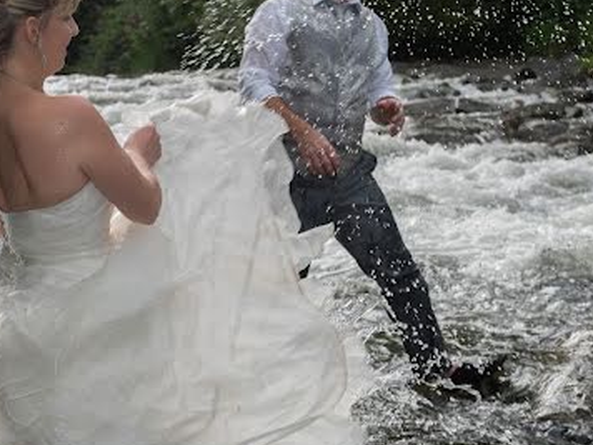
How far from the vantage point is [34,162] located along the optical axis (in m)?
3.65

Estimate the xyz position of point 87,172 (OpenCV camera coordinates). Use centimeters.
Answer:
(-55, -13, 365)

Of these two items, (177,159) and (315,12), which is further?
(315,12)

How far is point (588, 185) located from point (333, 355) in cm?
878

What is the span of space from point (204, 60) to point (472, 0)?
27.3 ft

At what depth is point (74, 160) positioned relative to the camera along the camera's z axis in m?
3.64

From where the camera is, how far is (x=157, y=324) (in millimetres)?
3783

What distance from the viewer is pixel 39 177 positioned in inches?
144

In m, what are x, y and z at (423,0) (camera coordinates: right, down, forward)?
(2.30, -4.04, 26.18)

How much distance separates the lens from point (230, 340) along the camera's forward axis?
152 inches

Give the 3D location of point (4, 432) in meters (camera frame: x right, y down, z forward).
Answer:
(-0.80, 0.58, 3.78)

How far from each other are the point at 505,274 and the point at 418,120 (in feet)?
27.3

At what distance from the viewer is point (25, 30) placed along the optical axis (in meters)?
3.63

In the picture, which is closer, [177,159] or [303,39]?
[177,159]

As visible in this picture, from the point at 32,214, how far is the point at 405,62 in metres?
22.1

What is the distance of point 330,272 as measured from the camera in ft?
30.1

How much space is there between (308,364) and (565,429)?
2171mm

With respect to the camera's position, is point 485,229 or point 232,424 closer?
point 232,424

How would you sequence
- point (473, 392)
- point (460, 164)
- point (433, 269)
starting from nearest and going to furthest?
1. point (473, 392)
2. point (433, 269)
3. point (460, 164)

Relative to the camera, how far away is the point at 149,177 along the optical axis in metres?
3.75

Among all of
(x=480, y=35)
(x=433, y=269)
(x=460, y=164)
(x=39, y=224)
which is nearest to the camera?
(x=39, y=224)

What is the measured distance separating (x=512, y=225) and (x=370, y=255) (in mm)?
4295

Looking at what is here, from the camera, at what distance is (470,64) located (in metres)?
24.4
